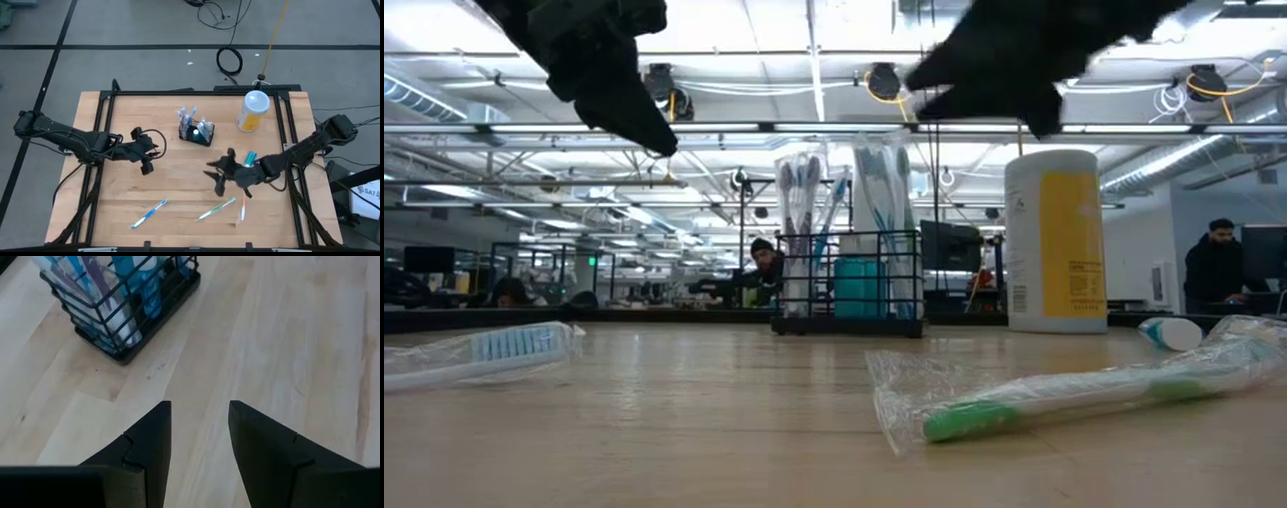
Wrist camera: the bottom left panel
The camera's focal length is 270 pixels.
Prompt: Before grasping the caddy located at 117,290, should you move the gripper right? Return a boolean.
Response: false

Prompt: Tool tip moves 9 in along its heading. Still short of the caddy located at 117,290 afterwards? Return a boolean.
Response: false

